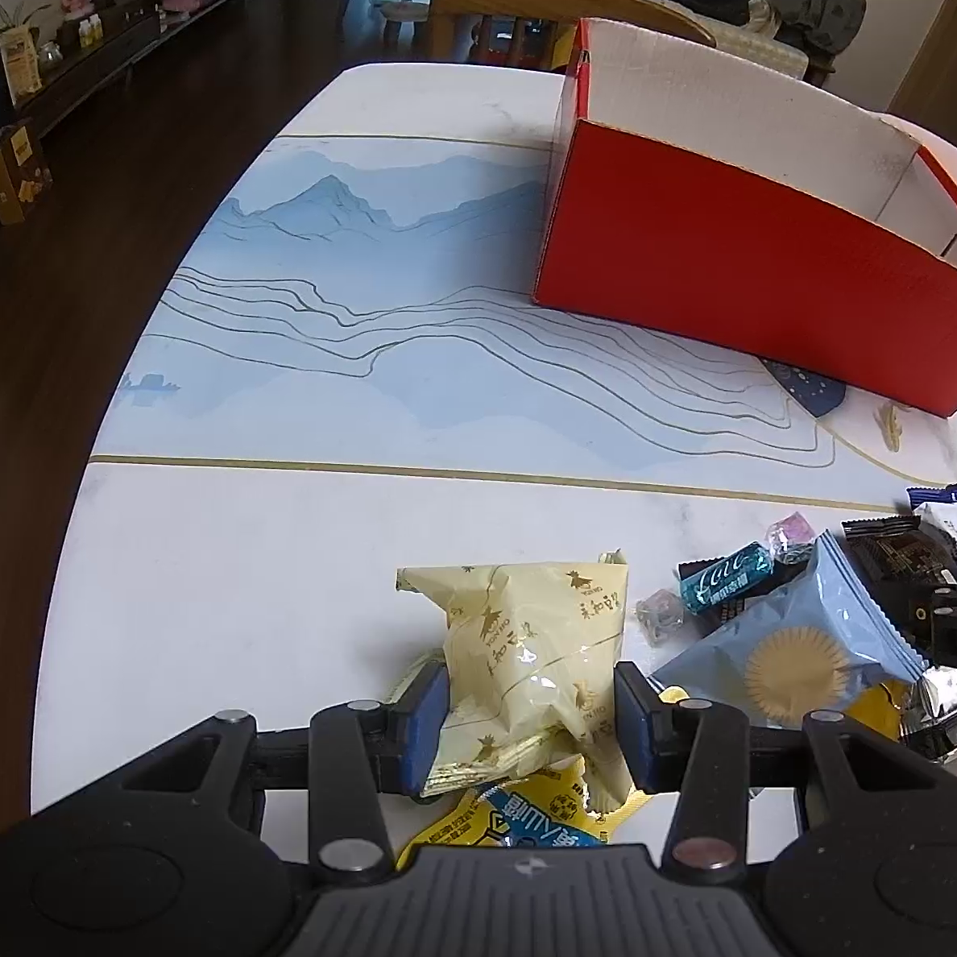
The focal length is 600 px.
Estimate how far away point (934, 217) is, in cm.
31.9
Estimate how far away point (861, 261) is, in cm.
23.1
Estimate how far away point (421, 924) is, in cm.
4.9
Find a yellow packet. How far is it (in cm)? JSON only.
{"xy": [533, 634], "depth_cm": 14.3}
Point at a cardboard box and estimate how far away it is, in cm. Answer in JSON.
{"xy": [726, 201], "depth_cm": 22.1}
